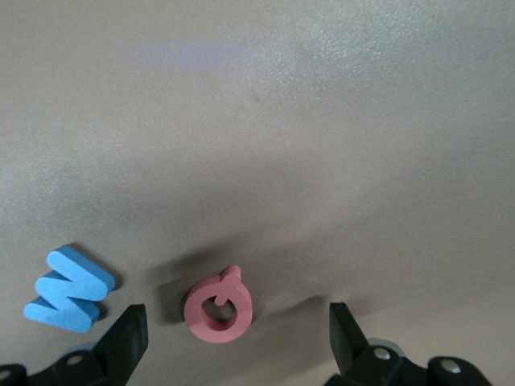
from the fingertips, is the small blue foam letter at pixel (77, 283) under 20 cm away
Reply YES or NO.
YES
